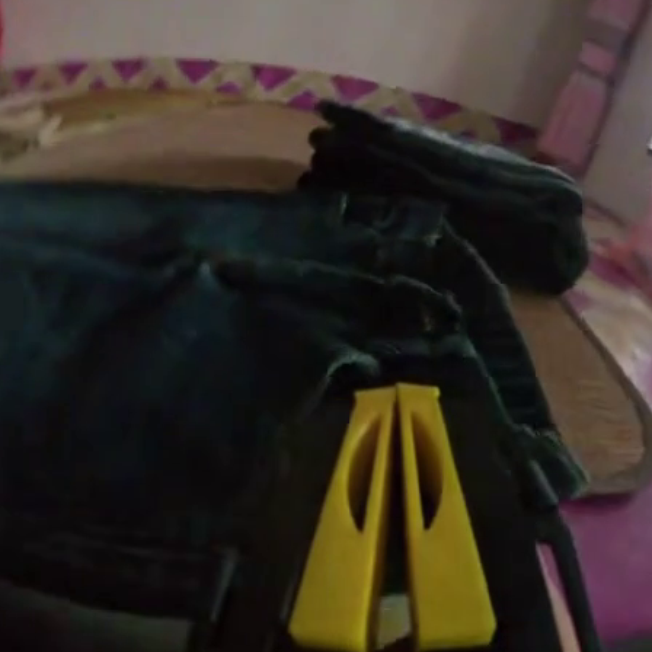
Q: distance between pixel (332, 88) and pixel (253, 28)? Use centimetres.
50.8
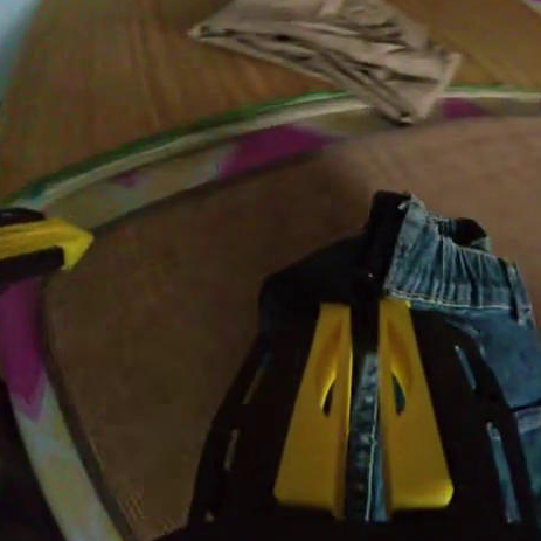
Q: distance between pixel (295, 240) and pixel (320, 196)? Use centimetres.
6.8
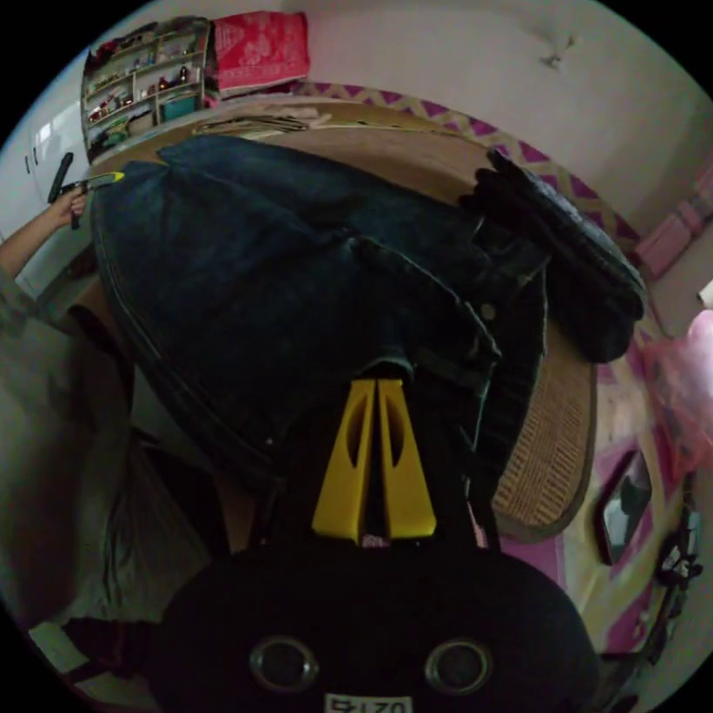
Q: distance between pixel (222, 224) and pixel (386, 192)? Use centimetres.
25.8
